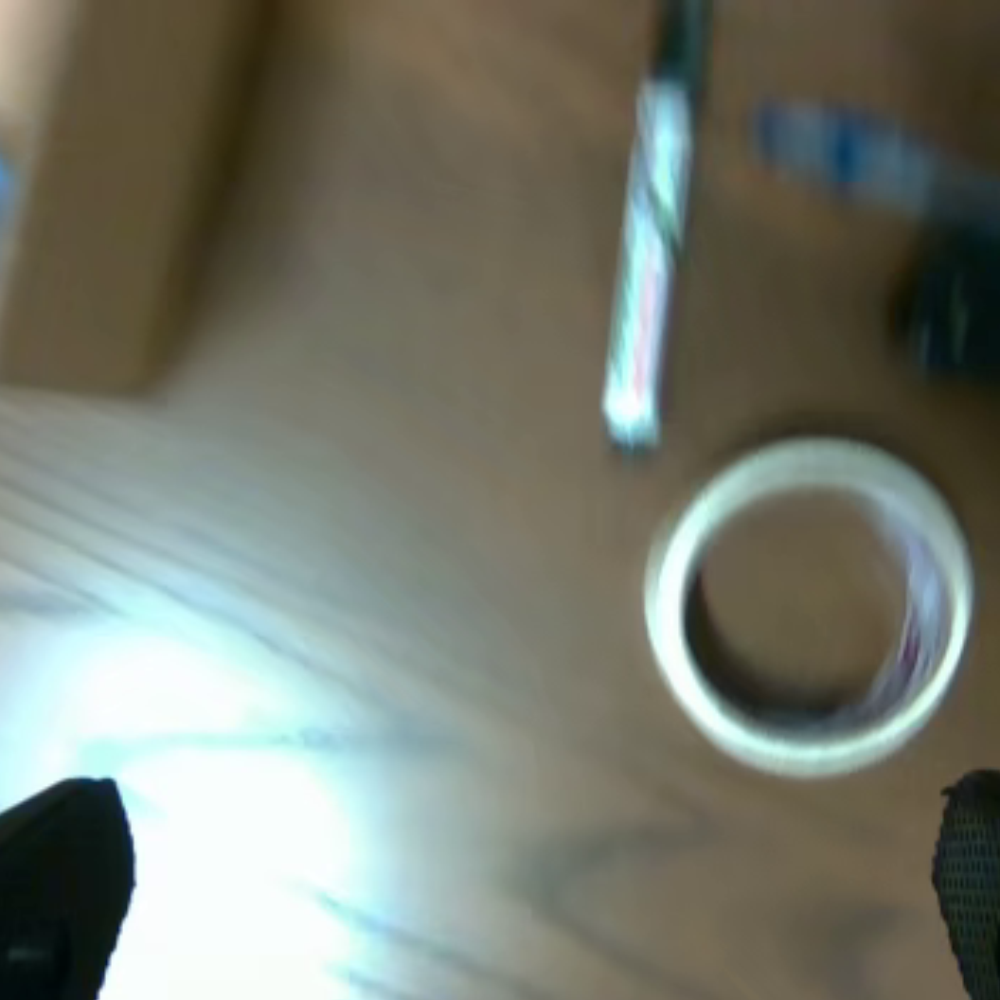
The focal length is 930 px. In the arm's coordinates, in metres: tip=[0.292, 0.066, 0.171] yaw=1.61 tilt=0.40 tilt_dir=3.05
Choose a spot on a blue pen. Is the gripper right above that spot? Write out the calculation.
Blue pen: at (836, 146)
Going straight down, the gripper lands at: (491, 601)
Gap right in the image ~ 0.103 m
Gap up in the image ~ 0.137 m
Image right, in the arm's axes = (cos(yaw), sin(yaw)) = (cos(1.61), sin(1.61)) = (-0.039, 0.999)
Image up, in the arm's axes = (-sin(yaw), cos(yaw)) = (-0.999, -0.039)
Move = gap right * image right + gap up * image up = 0.103 * (-0.039, 0.999) + 0.137 * (-0.999, -0.039) = (-0.141, 0.098) m
New position = tip + move = (0.292, 0.066) + (-0.141, 0.098) = (0.151, 0.164) m
Distance to move = sqrt((-0.141)**2 + 0.098**2) = 0.172 m
Lined up (within 0.02 m)? 0.172 >= 0.02, so no
